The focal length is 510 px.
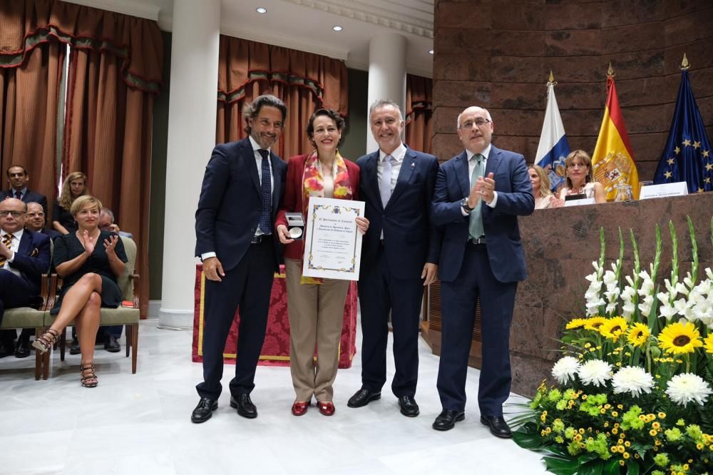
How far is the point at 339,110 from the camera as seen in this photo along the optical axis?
22.6 ft

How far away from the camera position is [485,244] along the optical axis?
2.25 metres

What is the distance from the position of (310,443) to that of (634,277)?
1499 millimetres

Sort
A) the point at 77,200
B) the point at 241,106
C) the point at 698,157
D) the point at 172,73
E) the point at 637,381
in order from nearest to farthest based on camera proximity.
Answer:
the point at 637,381 → the point at 77,200 → the point at 698,157 → the point at 172,73 → the point at 241,106

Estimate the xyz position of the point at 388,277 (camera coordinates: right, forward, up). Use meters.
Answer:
(0.16, 2.50, -0.20)

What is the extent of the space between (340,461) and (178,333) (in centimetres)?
341

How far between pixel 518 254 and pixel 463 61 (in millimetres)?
3504

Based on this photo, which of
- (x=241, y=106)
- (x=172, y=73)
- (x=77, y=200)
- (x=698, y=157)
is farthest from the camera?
(x=241, y=106)

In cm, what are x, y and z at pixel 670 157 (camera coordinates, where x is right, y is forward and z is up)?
(286, 460, 73)

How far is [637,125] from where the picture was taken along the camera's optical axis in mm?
5008

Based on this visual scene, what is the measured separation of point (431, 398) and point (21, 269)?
2700mm

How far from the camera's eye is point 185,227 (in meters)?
5.20

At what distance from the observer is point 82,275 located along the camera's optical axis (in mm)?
3250

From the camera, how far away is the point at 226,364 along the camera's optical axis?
358 centimetres

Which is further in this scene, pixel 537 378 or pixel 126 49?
pixel 126 49

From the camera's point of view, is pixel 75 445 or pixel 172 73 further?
pixel 172 73

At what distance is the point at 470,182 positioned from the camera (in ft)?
7.68

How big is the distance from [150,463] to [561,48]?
17.1ft

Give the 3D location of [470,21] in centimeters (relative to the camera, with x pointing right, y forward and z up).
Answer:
(117, 518, 221)

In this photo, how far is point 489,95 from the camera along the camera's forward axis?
5199 millimetres

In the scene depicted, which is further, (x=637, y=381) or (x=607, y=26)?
(x=607, y=26)

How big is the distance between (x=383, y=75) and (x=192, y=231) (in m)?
3.14

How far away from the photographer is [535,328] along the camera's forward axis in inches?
111
